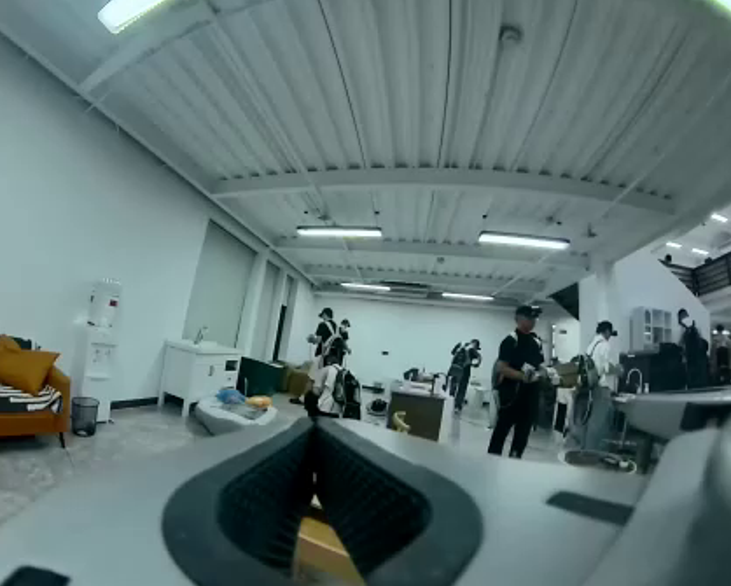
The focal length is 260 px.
Query: Please report the distance between the lens and the point at (385, 97). Measure in meters.
Result: Approx. 1.76 m.
Query: Is the separation between the point at (429, 207) and the camera under 5 m?
Result: Yes.
Query: Looking at this photo, what's the depth of the point at (228, 217) in meters?
Result: Approx. 3.57 m.
